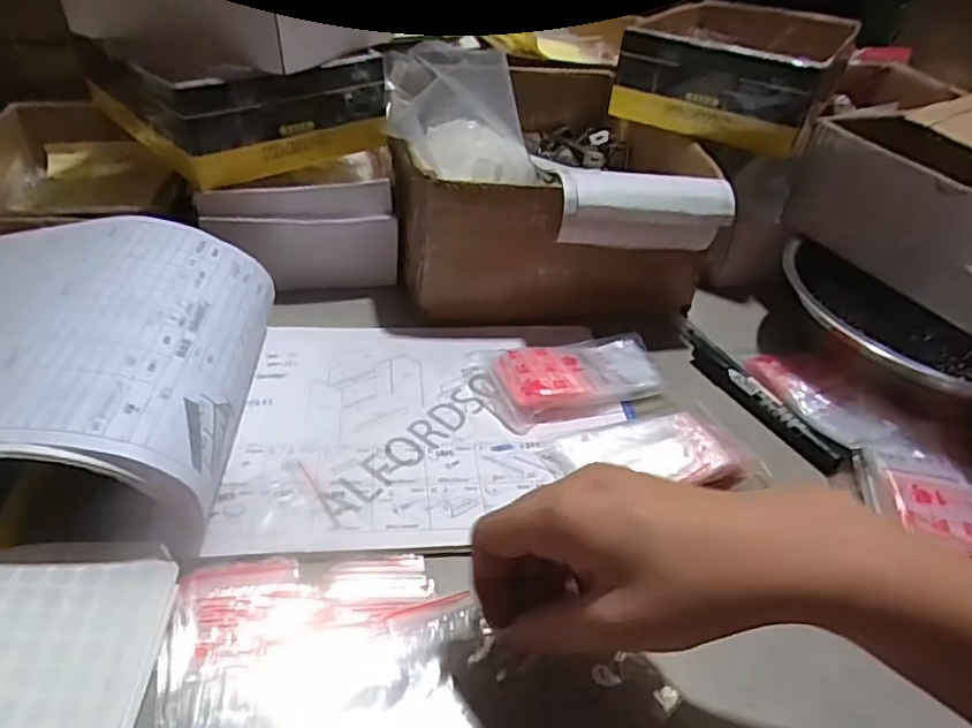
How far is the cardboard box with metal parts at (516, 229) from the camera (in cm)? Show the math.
Edges: (394, 180), (722, 180)
True span ≈ 31.5 cm
Span in the image = 722 − 394 = 328 px
Focal length ≈ 650 px
Distance = focal length × true span / span in the image = 650 × 31.5 / 328 = 62.4 cm
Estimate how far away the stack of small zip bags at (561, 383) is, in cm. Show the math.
Edges: (483, 400), (650, 358)
True span ≈ 12.7 cm
Span in the image = √((650 − 483)² + (400 − 358)²) = 172 px
Distance = focal length × true span / span in the image = 650 × 12.7 / 172 = 48.0 cm
